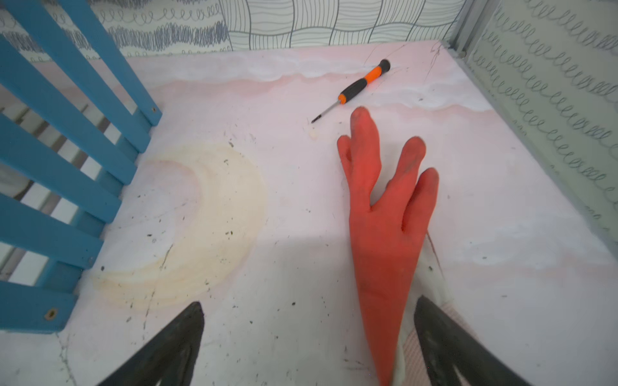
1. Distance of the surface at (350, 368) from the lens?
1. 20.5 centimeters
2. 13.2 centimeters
2. 13.2 centimeters
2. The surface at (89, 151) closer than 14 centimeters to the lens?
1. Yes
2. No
2. No
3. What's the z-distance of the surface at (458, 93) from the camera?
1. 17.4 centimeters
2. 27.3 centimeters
2. 27.3 centimeters
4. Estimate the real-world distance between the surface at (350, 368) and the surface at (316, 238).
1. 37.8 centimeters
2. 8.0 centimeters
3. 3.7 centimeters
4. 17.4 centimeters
2. 8.0 centimeters
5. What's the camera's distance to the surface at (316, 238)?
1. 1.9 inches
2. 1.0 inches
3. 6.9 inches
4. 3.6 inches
3. 6.9 inches
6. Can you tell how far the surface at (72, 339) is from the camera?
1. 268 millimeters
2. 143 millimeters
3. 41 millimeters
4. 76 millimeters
2. 143 millimeters
